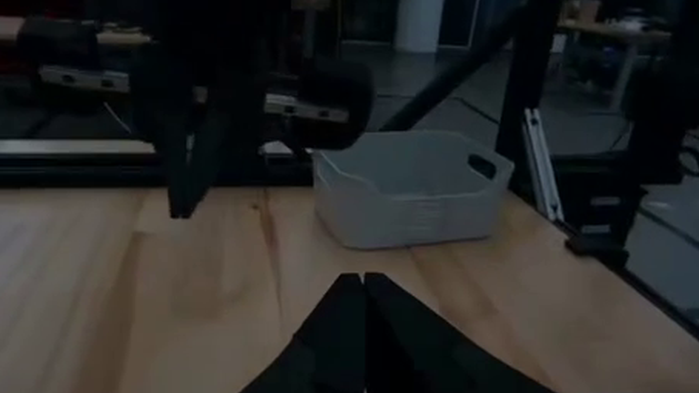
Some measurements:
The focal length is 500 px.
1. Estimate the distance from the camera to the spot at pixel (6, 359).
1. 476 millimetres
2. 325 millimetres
2
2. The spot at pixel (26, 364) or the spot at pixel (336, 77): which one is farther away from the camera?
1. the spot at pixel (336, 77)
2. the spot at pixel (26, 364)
2
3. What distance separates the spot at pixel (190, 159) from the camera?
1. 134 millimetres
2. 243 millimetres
2
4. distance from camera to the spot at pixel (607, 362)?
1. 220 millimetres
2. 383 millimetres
2
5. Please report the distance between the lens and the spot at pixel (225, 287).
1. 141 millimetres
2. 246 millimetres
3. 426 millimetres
3
